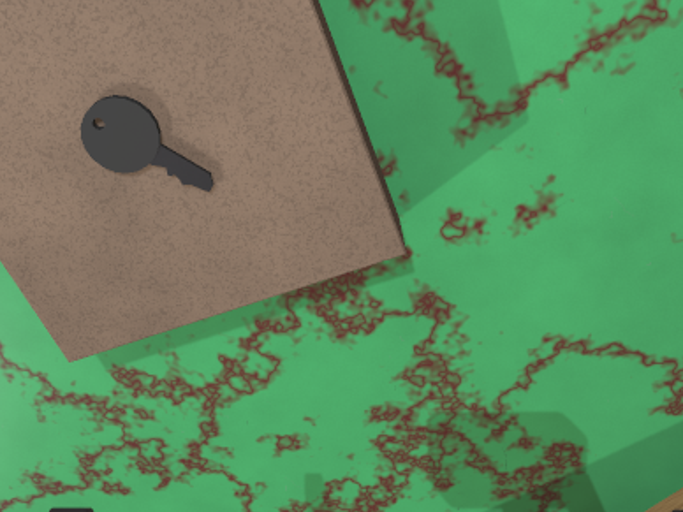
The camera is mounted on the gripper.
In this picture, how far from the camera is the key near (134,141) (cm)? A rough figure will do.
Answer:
It's roughly 23 centimeters from the lens.
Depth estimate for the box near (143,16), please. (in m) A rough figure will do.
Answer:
Estimated at 0.21 meters.
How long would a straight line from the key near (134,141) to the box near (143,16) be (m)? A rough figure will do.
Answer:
0.04 meters or so.
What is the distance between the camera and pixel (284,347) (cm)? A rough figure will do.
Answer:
Pixel (284,347) sits about 31 centimeters away.
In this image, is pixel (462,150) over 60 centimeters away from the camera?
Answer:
no
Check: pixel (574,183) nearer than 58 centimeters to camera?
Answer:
yes
